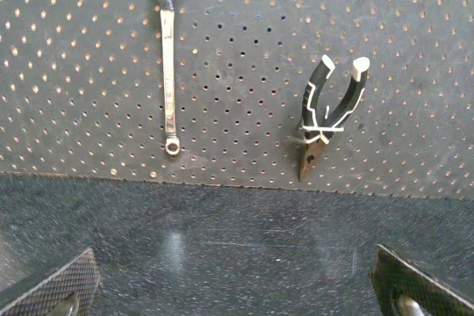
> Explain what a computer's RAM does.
It temporarily holds the data and programs that the computer is currently using.
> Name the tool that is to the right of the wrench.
The pliers
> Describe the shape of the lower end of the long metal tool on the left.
A round ring
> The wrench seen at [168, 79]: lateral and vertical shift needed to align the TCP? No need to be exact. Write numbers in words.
Left by eighty-two millimetres, up by twelve millimetres
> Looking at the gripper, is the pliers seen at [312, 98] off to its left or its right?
Right
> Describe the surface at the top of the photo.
It is a dark panel covered with rows of small holes.
